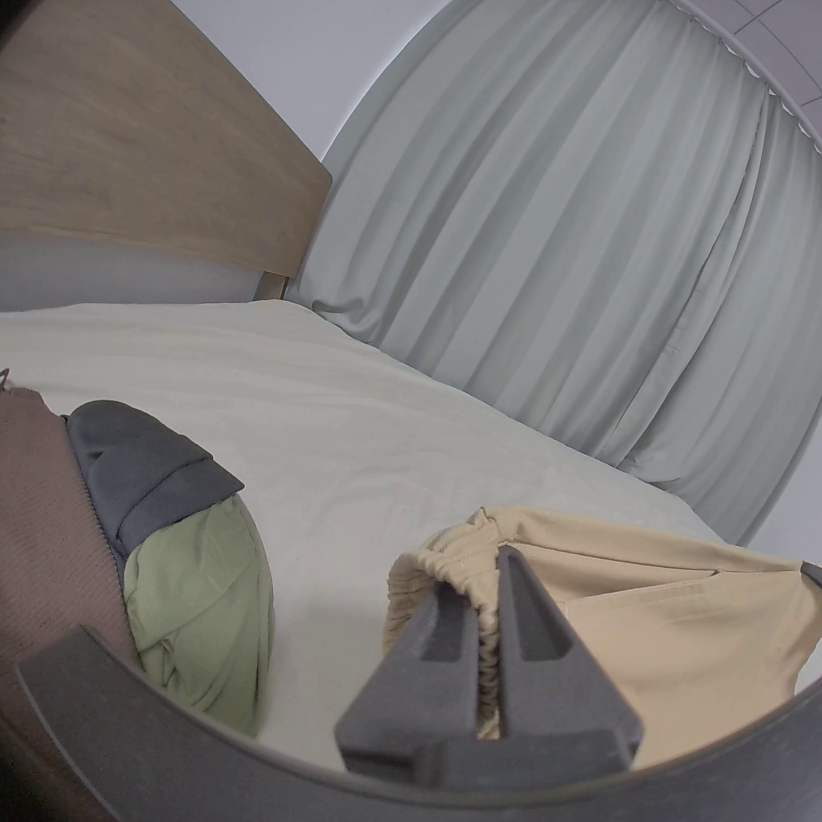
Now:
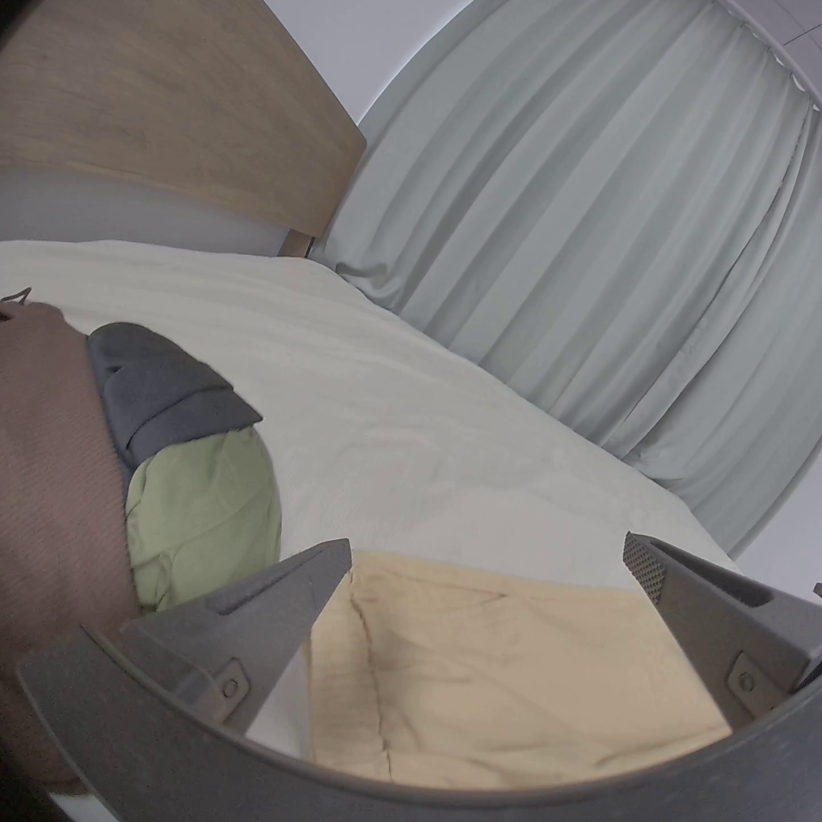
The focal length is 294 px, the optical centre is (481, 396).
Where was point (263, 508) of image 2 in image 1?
[253, 580]
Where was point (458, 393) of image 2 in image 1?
[444, 425]
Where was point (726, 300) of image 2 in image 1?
[703, 297]
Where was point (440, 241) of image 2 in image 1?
[413, 271]
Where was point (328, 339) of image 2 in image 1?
[307, 386]
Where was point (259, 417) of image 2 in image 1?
[241, 485]
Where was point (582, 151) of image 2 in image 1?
[545, 166]
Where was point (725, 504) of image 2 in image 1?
[726, 496]
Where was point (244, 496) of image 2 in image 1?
[232, 572]
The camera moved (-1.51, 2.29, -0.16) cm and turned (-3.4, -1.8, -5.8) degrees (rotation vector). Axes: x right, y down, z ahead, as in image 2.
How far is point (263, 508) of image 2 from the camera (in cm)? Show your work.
Match in image 1: (253, 580)
Lens distortion: too large to triangulate
Depth ≈ 14.3 cm
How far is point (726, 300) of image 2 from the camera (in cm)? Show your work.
Match in image 1: (703, 297)
Lens distortion: too large to triangulate
Depth ≈ 94.7 cm
